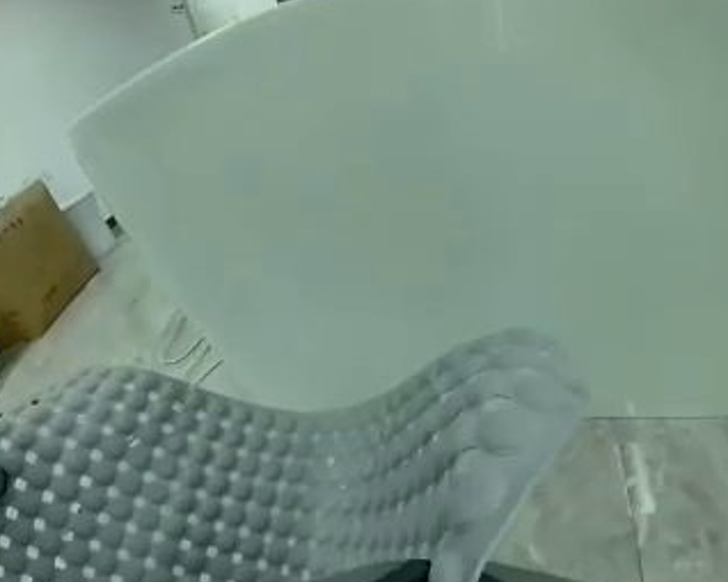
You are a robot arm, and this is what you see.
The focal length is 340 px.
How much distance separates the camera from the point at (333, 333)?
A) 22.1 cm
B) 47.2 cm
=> B
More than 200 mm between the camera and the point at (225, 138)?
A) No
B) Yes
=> B
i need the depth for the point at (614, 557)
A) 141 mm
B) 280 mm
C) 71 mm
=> B
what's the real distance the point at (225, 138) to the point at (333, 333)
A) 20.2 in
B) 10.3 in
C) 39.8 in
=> B
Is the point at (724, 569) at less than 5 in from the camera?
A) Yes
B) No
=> B
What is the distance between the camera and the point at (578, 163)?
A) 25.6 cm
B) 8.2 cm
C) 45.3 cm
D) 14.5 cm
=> A
